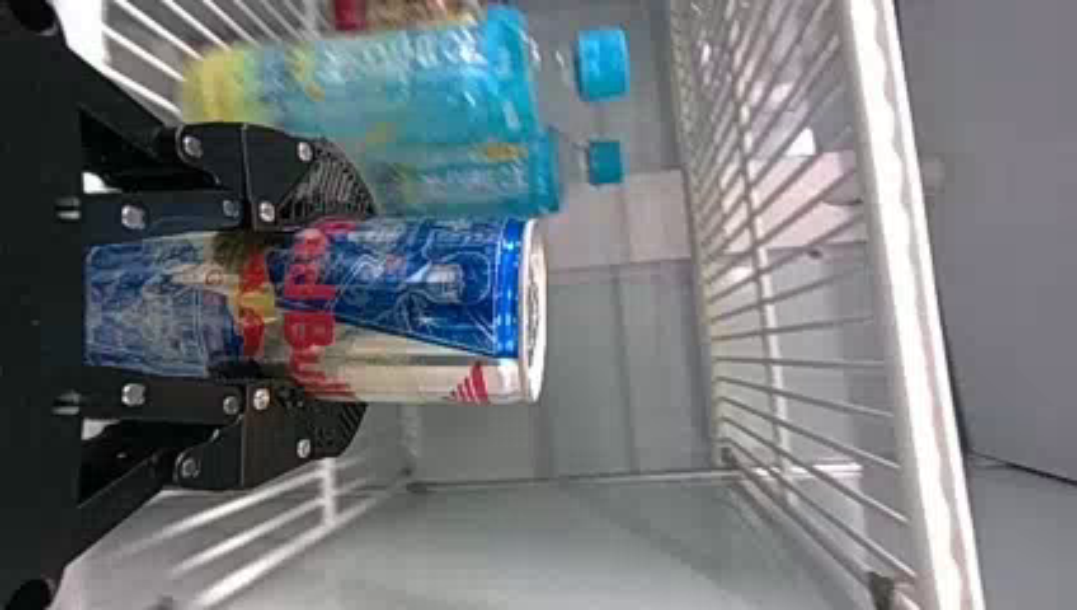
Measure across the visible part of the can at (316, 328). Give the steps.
Actual span ≈ 4.4 cm
Edges: (316, 227), (316, 392)
Span in the image = 392 - 227 = 165 px
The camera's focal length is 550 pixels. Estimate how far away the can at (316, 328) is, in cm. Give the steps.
Depth = focal length · actual span / span in the image = 550 · 4.4 / 165 = 14.7 cm
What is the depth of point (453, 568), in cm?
29.6
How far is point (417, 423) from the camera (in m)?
0.520
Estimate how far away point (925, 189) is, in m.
0.443
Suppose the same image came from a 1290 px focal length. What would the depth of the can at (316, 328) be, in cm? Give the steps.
Depth = focal length · actual span / span in the image = 1290 · 4.4 / 165 = 34.4 cm
